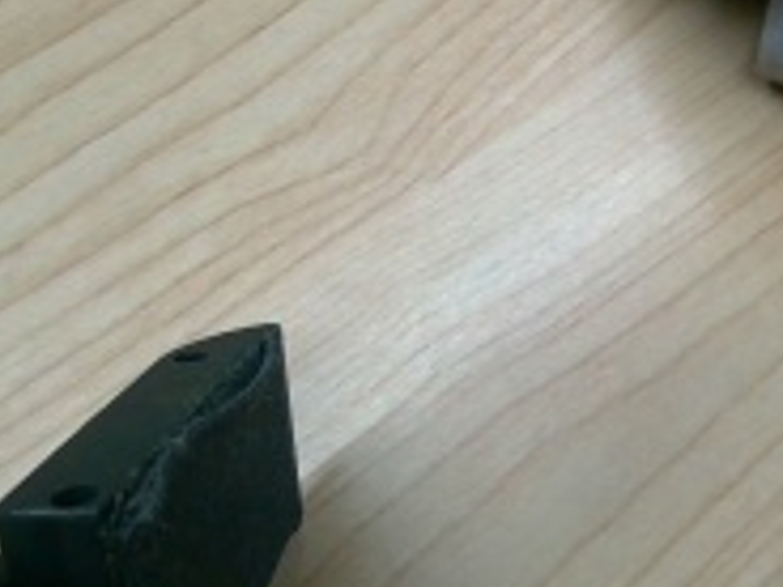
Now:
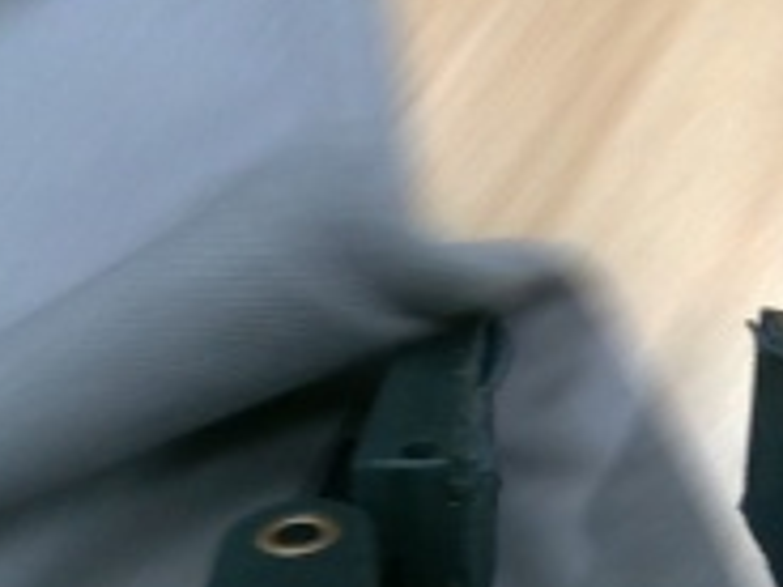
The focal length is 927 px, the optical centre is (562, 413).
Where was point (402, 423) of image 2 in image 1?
on the gripper
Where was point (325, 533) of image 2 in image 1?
on the gripper
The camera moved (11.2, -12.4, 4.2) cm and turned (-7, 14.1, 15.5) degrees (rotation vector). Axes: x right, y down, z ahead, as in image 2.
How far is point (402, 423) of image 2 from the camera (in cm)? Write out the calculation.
Same point in image 1: it moves with the camera, so can't triangulate
Depth by eye ≈ 8.6 cm
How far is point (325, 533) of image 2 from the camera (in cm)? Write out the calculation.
Same point in image 1: it moves with the camera, so can't triangulate
Depth by eye ≈ 7.6 cm
